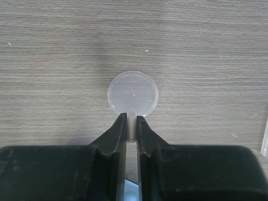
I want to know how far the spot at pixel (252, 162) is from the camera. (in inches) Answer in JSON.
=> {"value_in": 1.3}
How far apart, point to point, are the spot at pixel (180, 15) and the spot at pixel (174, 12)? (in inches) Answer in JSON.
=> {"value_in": 0.3}
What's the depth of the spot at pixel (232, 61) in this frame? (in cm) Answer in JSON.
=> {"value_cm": 20.9}
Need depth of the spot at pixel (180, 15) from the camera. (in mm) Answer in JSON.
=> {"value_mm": 186}
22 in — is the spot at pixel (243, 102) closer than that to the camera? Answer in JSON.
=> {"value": true}
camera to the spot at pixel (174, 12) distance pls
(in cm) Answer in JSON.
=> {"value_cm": 18.4}
